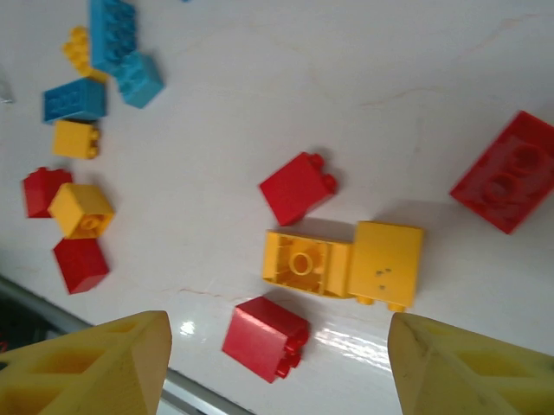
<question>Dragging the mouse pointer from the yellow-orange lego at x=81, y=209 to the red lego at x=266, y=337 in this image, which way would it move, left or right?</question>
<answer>Right</answer>
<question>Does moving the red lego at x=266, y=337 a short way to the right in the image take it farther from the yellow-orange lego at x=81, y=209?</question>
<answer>Yes</answer>
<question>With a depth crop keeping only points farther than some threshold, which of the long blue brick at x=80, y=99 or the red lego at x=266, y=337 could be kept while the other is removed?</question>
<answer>The long blue brick</answer>
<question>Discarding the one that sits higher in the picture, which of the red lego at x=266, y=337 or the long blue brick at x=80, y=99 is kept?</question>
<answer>The red lego</answer>
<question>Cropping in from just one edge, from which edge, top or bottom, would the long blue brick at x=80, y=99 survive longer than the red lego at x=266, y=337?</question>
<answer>Bottom</answer>
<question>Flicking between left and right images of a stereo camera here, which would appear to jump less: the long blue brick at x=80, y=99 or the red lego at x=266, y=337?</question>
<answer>The long blue brick</answer>
